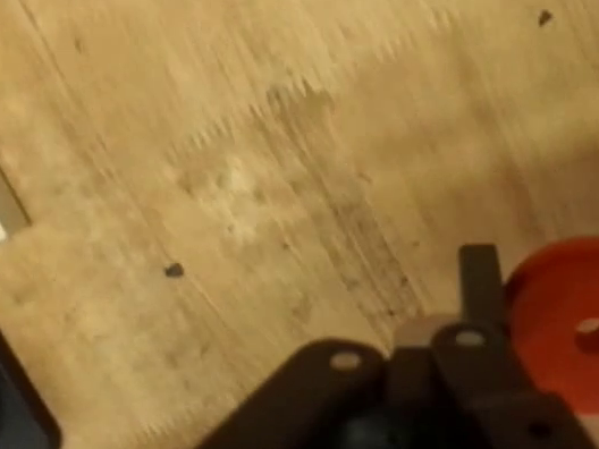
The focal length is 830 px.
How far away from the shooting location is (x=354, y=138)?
0.255m

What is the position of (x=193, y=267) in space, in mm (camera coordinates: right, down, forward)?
(-34, 14, 282)

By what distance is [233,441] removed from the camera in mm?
105

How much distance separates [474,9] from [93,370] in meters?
0.178

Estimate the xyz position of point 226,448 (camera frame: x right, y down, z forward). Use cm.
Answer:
(-0.8, 2.7, 10.4)

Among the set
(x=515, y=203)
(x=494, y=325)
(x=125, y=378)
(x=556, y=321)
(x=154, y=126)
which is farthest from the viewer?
(x=125, y=378)

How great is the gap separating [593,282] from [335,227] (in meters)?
0.118

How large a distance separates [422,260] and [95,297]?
112 millimetres

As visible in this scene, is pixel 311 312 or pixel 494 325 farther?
pixel 311 312

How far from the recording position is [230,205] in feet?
0.894

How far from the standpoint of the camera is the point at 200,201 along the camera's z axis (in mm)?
275

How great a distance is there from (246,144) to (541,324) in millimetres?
130

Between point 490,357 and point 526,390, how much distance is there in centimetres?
1.0

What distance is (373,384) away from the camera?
4.58 inches

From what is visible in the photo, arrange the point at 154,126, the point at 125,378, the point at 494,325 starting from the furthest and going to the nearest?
the point at 125,378 → the point at 154,126 → the point at 494,325

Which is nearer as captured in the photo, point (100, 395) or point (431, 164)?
point (431, 164)

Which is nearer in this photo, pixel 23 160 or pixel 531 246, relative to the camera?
pixel 531 246

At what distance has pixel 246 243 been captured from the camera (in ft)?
0.901

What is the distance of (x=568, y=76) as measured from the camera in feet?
0.760

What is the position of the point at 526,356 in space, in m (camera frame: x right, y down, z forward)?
(0.045, 0.027, 0.162)

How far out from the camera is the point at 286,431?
10.5 centimetres

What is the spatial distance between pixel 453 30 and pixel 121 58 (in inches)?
4.06

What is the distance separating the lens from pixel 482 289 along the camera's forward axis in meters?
0.142
